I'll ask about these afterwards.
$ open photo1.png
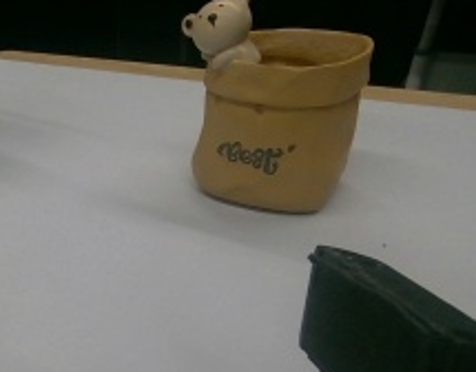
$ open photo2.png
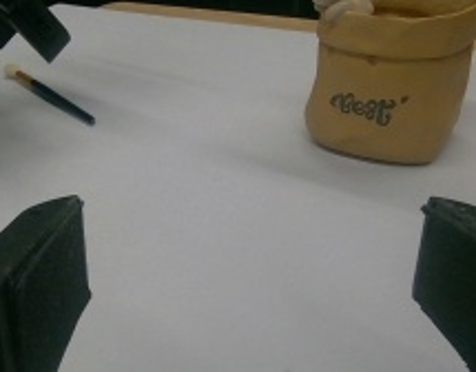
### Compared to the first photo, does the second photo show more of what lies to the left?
yes

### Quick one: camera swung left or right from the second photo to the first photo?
right

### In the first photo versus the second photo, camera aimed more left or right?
right

